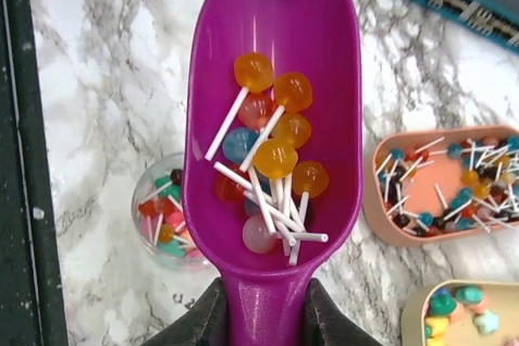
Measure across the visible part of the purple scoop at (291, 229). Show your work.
Actual size: about 4.8 cm
Edge pixels: (189, 229), (350, 229)
Size in pixels = 350 - 189 = 161 px
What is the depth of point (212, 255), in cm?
12.2
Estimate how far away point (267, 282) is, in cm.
12.1
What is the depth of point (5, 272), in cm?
31.8
